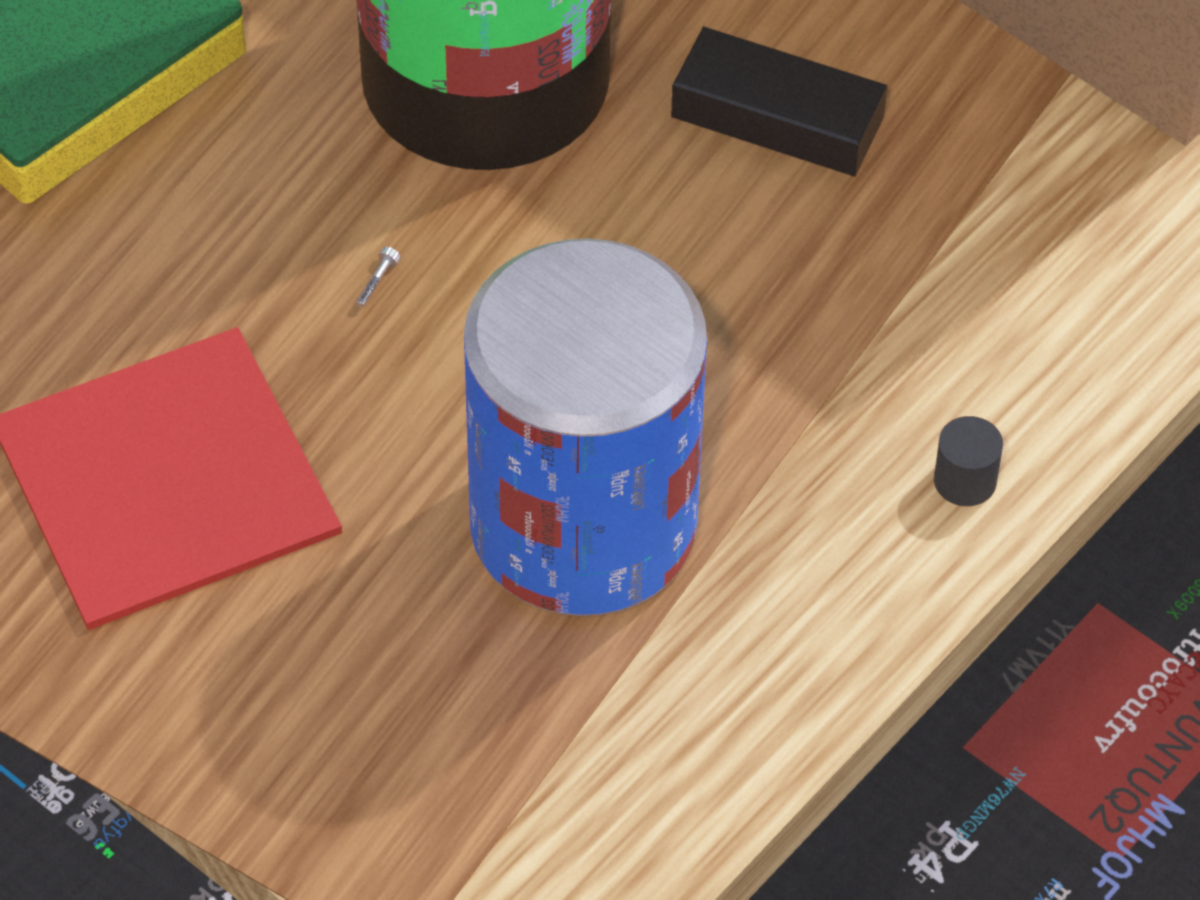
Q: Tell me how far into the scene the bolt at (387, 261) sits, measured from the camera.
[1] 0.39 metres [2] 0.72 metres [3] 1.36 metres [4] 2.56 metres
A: [3]
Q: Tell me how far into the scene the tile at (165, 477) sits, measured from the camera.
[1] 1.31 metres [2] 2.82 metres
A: [1]
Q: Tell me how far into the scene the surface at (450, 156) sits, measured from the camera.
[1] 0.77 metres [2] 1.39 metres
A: [2]
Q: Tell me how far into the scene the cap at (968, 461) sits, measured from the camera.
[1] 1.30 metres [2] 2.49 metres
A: [1]
